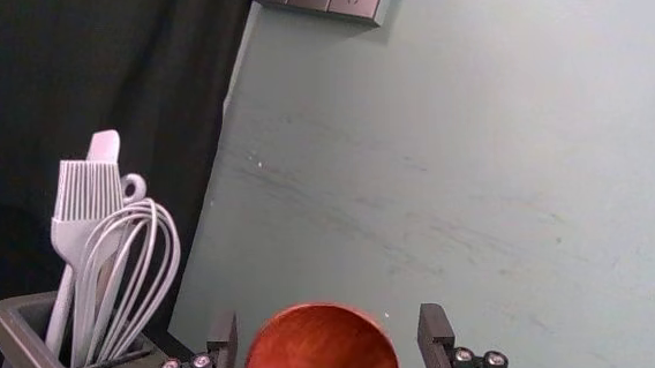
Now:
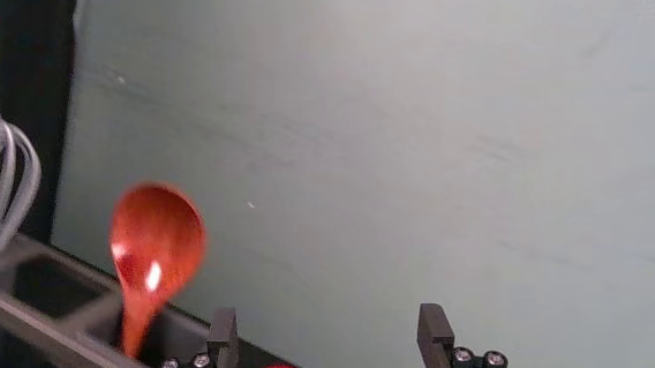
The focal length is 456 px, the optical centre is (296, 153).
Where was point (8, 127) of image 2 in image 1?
[152, 202]
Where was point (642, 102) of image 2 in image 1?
out of view
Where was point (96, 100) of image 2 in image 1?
[233, 184]
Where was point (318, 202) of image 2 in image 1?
[473, 325]
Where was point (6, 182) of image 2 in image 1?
[142, 267]
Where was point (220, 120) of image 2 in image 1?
[360, 215]
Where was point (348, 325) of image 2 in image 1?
out of view
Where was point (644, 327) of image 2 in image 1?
out of view
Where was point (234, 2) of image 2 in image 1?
[385, 91]
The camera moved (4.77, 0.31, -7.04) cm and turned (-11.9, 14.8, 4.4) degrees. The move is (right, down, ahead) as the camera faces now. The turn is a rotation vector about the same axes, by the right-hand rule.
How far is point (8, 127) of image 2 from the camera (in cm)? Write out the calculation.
Same point in image 1: (152, 202)
Lens distortion: small
With the camera's turn undone = (152, 202) rotated by (11.9, -14.8, -4.4) degrees = (9, 124)
Parallax in y = 124 - 127 = -3 px, too small to triangulate
Depth by eye ≈ 27.1 cm
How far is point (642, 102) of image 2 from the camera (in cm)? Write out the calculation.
Same point in image 1: out of view, so can't triangulate
Depth by eye ≈ 62.4 cm
